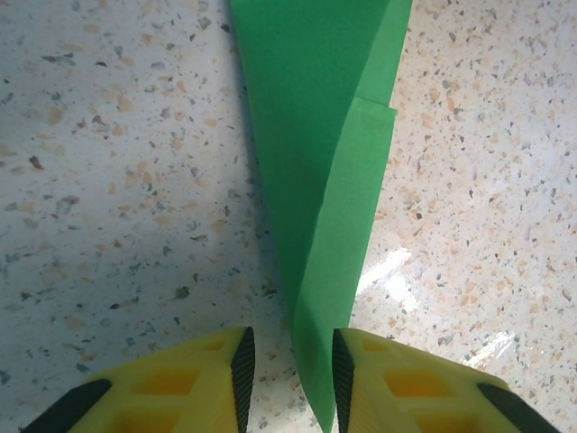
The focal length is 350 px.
Q1. Quick check: how far is pixel x=18, y=47 from pixel x=62, y=263, in centimetres? A rough figure will do.
A1. 5

Q2. In this picture, how far from the camera is pixel x=309, y=311, in centimetres? A rough figure will do.
A2. 10

Q3. Tell me how far into the scene pixel x=368, y=321 sits, measured from the camera. Give it in centimetres. A rough figure will do.
A3. 11

Q4. Is the gap between the camera and pixel x=447, y=52 smaller than 9 cm? Answer yes or no.
A4. No.

Q5. 6 cm — is pixel x=62, y=263 closer than that to the camera? Answer yes or no.
A5. No.

Q6. What's the z-distance of pixel x=18, y=47 from the camera, in centimetres? A rough figure will do.
A6. 8

Q7. i need the depth for pixel x=270, y=26
Give it in centimetres. A rough figure will do.
A7. 9

Q8. What's the distance from my viewpoint to pixel x=354, y=235, in centimetres? A rough figure will do.
A8. 10

